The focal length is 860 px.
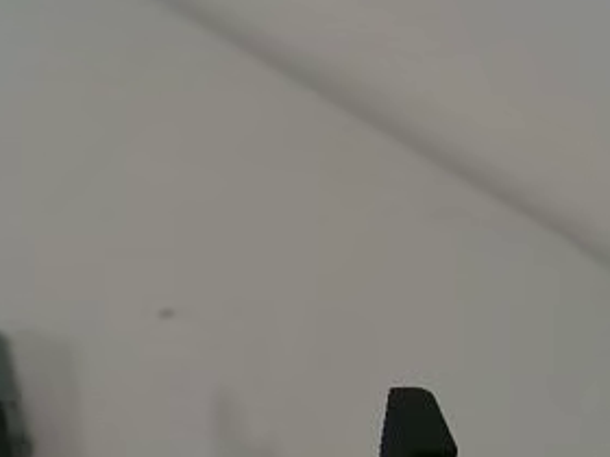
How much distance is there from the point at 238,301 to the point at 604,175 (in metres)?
0.165

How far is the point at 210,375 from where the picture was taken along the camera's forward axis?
0.886 feet

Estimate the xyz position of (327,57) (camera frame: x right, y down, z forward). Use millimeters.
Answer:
(8, -73, 388)

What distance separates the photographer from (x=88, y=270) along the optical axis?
282mm

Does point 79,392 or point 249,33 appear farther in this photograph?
point 249,33

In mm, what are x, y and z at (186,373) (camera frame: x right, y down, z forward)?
(-38, 46, 268)

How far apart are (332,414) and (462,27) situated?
0.170 m

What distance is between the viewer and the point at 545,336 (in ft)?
1.104

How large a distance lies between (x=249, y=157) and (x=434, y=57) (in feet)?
0.287

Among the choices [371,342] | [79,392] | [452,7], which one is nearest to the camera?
[79,392]

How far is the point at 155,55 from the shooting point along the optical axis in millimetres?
375

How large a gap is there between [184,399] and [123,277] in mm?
50

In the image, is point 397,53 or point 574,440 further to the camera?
point 397,53

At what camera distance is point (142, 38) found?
14.96 inches

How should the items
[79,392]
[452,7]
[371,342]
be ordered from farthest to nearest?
[452,7]
[371,342]
[79,392]

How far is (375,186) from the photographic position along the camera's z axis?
363mm

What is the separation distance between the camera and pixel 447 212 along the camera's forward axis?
0.368 metres

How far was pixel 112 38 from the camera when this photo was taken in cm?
37.3

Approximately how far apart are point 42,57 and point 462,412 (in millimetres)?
215

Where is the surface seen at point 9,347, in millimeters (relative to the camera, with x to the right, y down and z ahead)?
(-90, 36, 251)

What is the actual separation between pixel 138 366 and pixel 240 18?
0.190 meters

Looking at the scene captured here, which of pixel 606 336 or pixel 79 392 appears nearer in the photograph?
pixel 79 392

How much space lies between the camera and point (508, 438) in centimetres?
29.5
